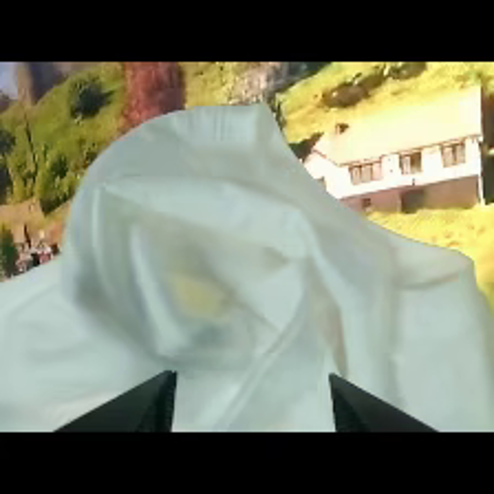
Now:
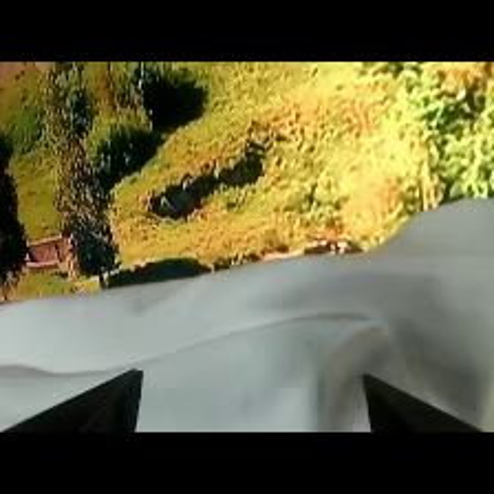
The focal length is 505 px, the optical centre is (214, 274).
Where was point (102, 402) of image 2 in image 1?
on the gripper
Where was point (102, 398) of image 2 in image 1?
on the gripper
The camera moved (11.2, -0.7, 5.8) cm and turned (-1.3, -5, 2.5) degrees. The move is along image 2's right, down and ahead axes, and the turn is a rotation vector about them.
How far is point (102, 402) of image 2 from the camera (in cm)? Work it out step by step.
Same point in image 1: it moves with the camera, so can't triangulate
Depth by eye ≈ 13.3 cm
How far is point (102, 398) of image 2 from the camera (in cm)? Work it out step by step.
Same point in image 1: it moves with the camera, so can't triangulate
Depth by eye ≈ 13.7 cm
